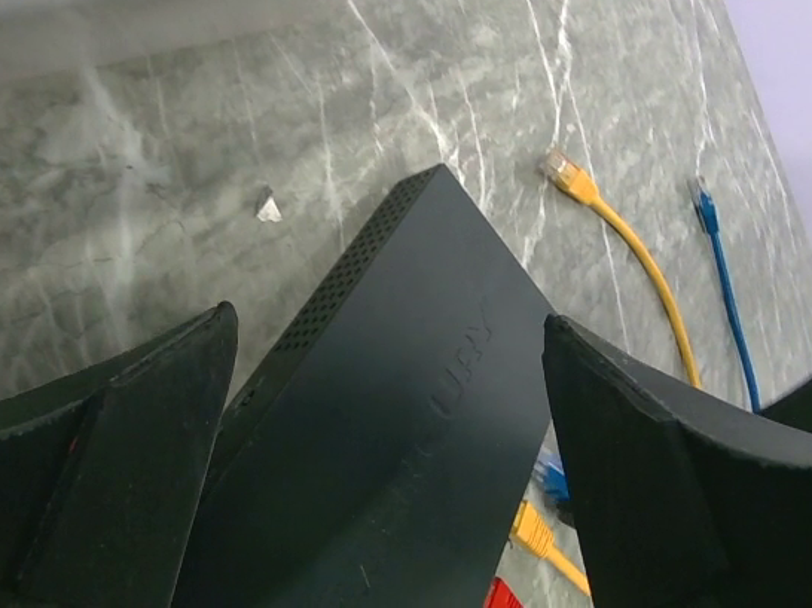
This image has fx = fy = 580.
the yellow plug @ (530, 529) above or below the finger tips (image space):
below
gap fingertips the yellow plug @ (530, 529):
118 mm
